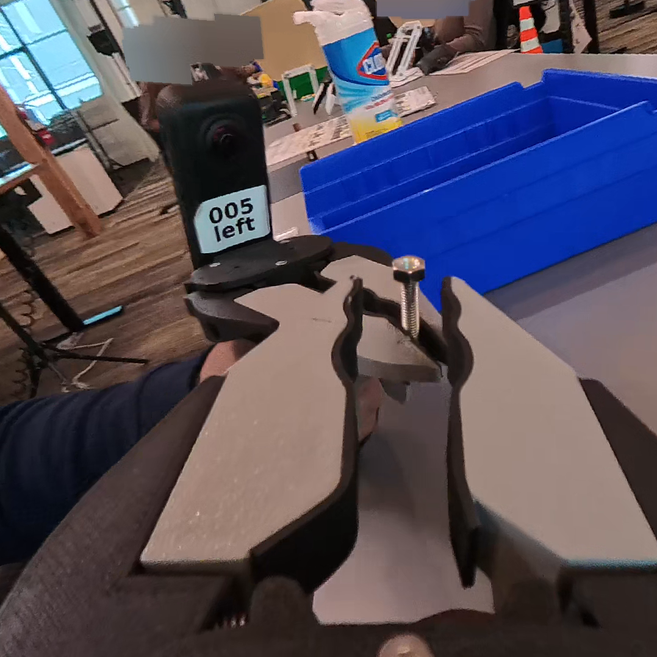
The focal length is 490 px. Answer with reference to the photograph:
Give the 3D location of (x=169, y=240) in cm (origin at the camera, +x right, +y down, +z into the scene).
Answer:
(-117.3, -70.4, 412.5)

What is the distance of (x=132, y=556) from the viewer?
0.07 m

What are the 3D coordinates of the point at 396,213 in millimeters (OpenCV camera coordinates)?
(51, -78, 329)

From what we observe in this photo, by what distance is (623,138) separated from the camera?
31.6 centimetres

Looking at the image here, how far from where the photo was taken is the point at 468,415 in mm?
84

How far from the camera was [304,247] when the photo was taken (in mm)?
261

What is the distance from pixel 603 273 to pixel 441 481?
8.21 inches

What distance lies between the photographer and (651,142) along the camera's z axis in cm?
31.9

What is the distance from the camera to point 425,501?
25.1cm

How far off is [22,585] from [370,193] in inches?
19.59

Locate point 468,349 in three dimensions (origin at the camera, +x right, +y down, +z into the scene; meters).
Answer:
(0.031, 0.004, 0.100)

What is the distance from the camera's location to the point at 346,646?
52mm

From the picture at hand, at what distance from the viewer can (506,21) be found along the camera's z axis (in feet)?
6.41

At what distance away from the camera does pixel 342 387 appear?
9.3cm
